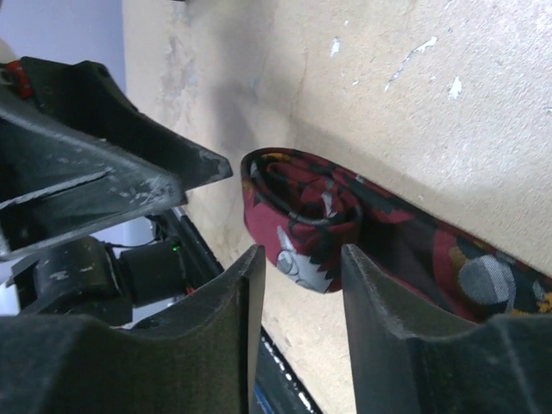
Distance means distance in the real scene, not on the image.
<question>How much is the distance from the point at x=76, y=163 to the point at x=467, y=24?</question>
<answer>roughly 16.9 cm</answer>
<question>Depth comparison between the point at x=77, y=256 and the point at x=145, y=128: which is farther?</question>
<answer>The point at x=77, y=256, by depth.</answer>
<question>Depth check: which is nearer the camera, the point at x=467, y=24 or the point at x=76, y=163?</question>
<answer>Closer: the point at x=467, y=24</answer>
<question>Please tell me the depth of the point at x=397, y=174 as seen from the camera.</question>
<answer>Close to 16.6 cm.</answer>
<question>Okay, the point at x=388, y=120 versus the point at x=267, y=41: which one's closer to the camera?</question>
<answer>The point at x=388, y=120 is the nearer one.</answer>
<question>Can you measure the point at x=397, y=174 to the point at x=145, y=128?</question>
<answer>Estimated: 17.0 cm.</answer>
